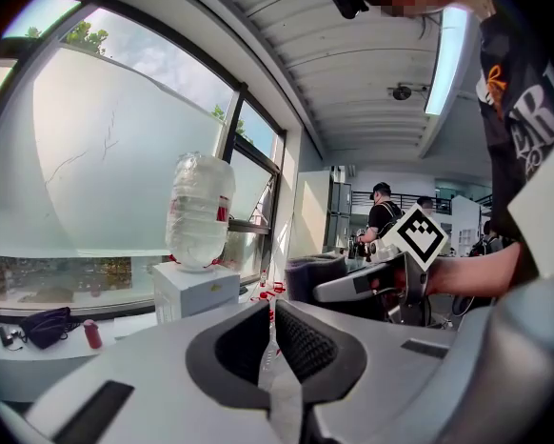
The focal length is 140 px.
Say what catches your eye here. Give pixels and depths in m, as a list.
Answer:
- dispenser (192, 292): 0.409 m

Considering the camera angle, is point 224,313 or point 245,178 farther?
point 245,178

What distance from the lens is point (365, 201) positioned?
554.1cm

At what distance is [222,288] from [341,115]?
99.68 inches

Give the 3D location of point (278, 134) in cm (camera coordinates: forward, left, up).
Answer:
(198.2, -2.9, 130.3)

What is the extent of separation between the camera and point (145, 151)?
69.0 centimetres

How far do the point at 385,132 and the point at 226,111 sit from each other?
93.90 inches

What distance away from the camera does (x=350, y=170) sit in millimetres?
5680

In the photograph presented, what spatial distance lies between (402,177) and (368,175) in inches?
54.74

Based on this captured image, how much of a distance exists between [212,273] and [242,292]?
933 millimetres

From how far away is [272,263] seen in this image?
71.66 inches

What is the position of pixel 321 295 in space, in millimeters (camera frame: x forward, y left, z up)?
(172, -59, -97)

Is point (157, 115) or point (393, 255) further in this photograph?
point (157, 115)

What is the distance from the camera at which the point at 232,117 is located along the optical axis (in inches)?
45.79

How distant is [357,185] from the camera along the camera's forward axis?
5520 millimetres

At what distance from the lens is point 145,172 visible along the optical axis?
716 millimetres

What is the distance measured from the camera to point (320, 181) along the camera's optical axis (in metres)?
1.655

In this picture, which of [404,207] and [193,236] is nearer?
[193,236]
